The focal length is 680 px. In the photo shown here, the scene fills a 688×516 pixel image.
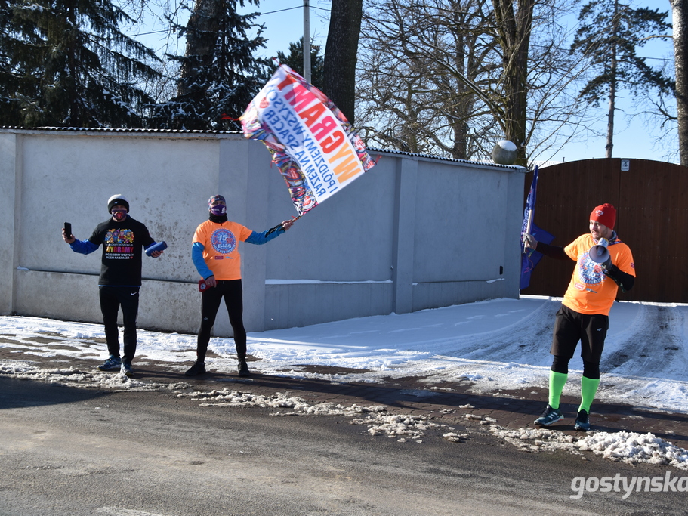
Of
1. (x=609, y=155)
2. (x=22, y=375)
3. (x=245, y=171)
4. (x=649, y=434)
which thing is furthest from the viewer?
(x=609, y=155)

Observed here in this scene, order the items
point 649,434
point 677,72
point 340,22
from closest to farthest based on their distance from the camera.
point 649,434 < point 340,22 < point 677,72

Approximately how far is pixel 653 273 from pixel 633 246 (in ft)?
2.10

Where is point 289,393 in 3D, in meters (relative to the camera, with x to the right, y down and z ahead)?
(-0.49, 1.23, 6.17)

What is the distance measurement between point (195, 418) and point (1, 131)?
714 cm

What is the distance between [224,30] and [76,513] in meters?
21.0

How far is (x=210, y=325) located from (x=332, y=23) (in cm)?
782

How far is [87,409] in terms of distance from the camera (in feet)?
18.0

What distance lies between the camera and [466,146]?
2165 cm

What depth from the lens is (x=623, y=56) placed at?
2410 cm

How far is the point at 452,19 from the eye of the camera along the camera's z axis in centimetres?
1771

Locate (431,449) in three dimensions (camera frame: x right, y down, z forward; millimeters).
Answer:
(603, 1319, 4660)

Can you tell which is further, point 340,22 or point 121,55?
point 121,55

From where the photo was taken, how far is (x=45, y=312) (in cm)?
1024

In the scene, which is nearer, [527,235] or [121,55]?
[527,235]

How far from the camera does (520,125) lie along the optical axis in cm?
1724

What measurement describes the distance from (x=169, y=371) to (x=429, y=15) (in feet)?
44.0

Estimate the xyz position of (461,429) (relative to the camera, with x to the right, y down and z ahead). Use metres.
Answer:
(0.90, 1.31, 5.18)

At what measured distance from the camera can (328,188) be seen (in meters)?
6.39

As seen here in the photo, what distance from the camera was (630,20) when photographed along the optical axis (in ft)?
71.7

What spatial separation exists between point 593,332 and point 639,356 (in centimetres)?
354

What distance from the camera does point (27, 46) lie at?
1795cm

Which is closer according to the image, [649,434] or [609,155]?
[649,434]
